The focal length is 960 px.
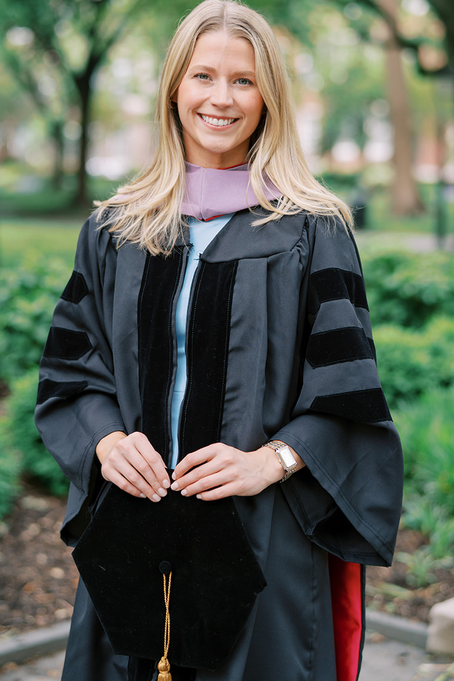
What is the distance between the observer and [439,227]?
17.3 metres

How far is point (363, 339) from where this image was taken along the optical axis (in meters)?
2.08

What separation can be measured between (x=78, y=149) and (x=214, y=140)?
23.9 metres

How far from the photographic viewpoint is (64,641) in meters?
4.04

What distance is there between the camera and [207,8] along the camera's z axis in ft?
7.00

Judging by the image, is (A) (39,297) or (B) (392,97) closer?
(A) (39,297)

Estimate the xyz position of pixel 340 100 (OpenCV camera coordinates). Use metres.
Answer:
(5.87, -12.42, 49.37)

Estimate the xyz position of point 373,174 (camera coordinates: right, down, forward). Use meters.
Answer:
(7.94, -9.02, 52.02)

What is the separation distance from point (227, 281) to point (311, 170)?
0.47 meters

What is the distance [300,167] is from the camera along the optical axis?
2228 millimetres

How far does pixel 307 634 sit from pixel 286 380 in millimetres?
555

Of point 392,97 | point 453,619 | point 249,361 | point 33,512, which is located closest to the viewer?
point 249,361

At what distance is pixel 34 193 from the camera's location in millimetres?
32839

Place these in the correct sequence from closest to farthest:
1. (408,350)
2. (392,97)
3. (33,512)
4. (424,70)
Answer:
(33,512) < (408,350) < (424,70) < (392,97)

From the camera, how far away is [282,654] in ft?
6.82

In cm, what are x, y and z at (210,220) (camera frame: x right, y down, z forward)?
(-4, -27, 220)

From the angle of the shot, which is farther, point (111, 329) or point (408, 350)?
point (408, 350)

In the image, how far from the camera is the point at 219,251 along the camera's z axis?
2.11 m

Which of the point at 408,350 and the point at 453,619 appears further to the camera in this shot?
the point at 408,350

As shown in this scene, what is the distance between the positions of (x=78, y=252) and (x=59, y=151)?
35.2 m

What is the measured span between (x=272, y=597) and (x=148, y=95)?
128ft

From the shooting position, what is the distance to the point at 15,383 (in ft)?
18.5

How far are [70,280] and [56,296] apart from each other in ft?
14.6
